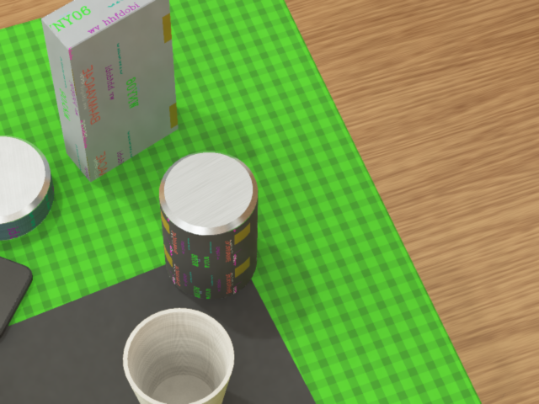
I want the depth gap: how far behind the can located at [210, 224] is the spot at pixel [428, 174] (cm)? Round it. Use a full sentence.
The distance from the camera to the spot at pixel [428, 174] exceeds that to the can located at [210, 224] by 95 cm.
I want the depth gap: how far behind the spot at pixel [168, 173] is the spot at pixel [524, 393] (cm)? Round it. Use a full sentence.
The distance from the camera to the spot at pixel [524, 393] exceeds that to the spot at pixel [168, 173] by 76 cm.
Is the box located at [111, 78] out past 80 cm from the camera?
yes
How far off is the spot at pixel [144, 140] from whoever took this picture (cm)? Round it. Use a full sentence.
The spot at pixel [144, 140] appears at a camera distance of 124 cm.
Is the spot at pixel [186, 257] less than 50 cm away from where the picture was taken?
no
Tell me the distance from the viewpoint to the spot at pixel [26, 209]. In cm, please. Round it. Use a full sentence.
The spot at pixel [26, 209] appears at a camera distance of 118 cm.
